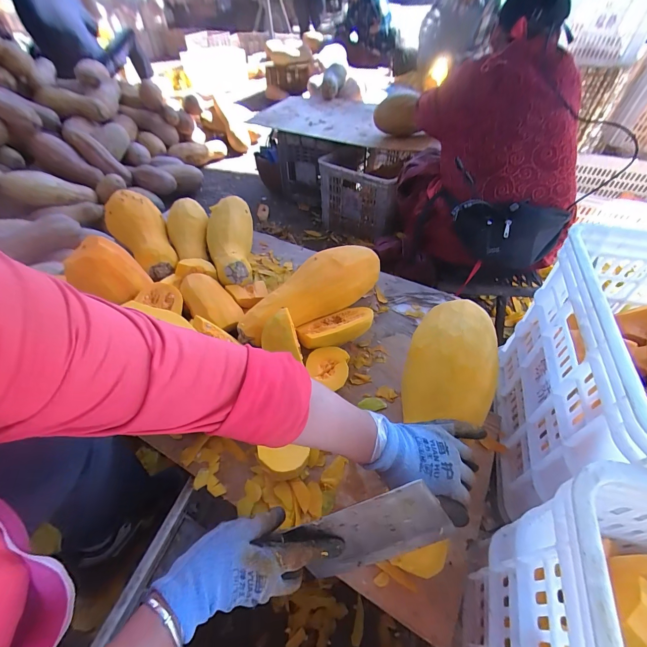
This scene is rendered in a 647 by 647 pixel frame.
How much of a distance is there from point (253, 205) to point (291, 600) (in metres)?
1.471

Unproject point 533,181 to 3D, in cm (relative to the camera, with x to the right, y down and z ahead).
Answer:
(48.5, -32.8, 73.6)

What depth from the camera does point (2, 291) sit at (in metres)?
0.182

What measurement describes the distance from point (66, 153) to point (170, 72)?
0.838 metres

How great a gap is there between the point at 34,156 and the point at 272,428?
1.517m

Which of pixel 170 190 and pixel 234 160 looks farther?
pixel 234 160

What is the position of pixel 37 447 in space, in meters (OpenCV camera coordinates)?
(-0.328, 0.142, 0.366)

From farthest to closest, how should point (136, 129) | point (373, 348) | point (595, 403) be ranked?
point (136, 129) → point (373, 348) → point (595, 403)

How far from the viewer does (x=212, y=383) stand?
0.276m

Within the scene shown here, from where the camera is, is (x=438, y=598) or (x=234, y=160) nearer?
(x=438, y=598)

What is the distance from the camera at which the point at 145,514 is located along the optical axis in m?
0.615

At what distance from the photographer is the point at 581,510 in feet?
0.743

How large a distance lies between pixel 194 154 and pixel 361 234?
3.096 feet

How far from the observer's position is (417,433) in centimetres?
39.4

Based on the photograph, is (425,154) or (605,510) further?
(425,154)

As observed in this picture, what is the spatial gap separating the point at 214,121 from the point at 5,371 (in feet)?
6.361

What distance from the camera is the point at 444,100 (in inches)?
35.67

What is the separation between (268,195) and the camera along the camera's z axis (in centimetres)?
153.6

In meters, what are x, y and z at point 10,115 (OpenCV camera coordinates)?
(-1.060, -0.706, 1.081)

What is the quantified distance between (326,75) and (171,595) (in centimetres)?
176.3

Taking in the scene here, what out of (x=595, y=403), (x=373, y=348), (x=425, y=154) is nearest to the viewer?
(x=595, y=403)

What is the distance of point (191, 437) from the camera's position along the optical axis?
20.67 inches

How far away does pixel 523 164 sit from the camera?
73.0 centimetres
